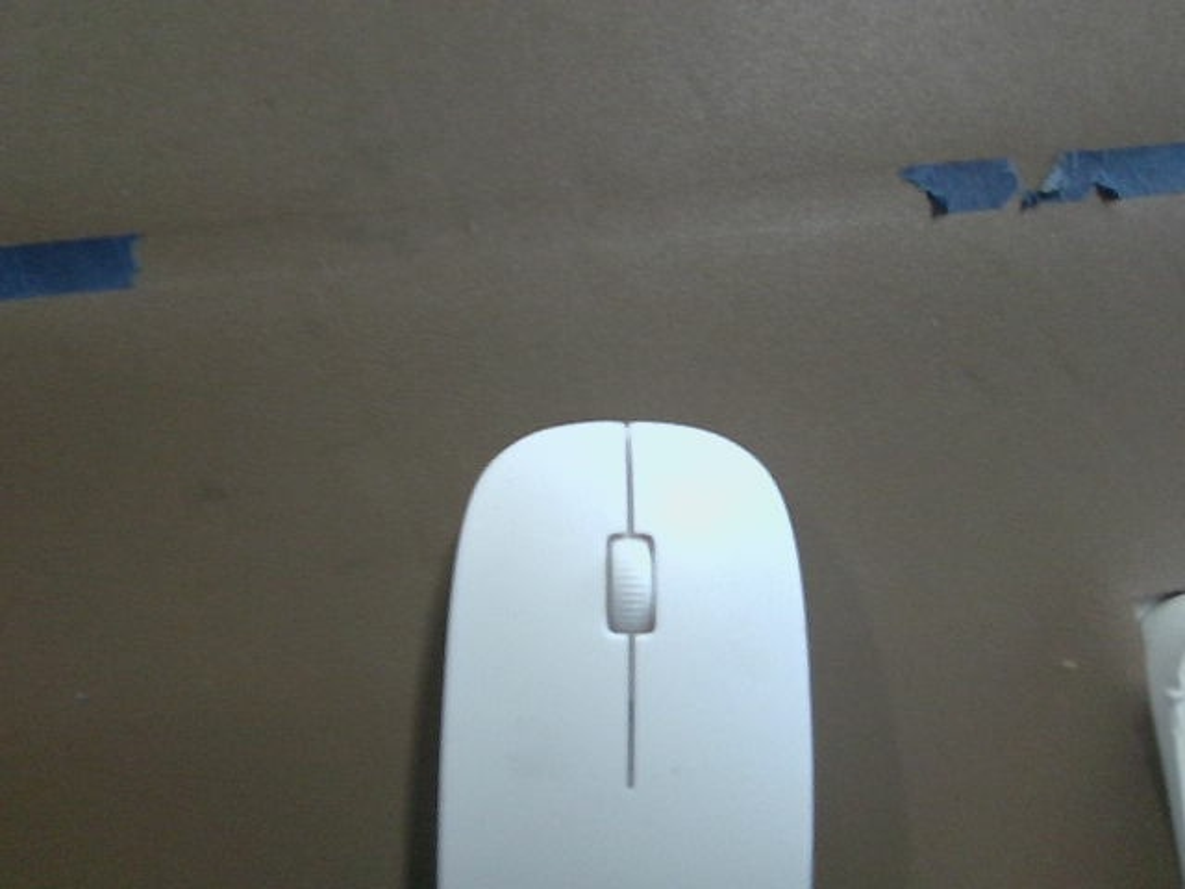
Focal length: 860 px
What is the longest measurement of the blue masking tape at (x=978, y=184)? 18 mm
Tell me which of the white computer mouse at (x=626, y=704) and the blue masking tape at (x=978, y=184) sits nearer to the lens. the white computer mouse
